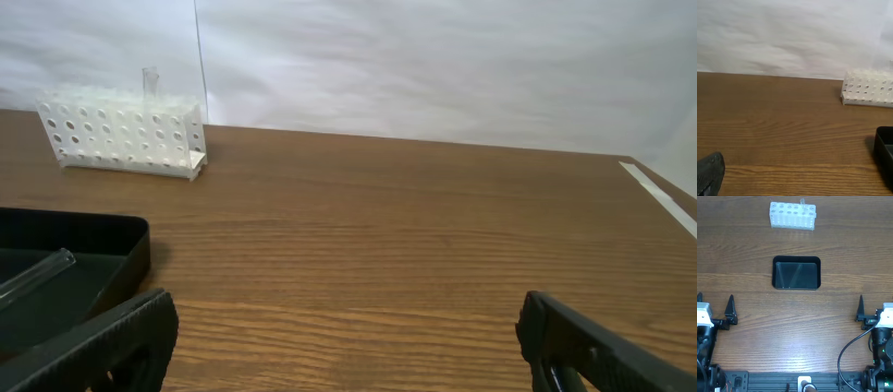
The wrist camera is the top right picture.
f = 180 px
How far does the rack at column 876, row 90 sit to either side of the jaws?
right 16.2 centimeters
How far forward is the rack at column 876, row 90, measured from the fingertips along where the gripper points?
38.5 centimeters
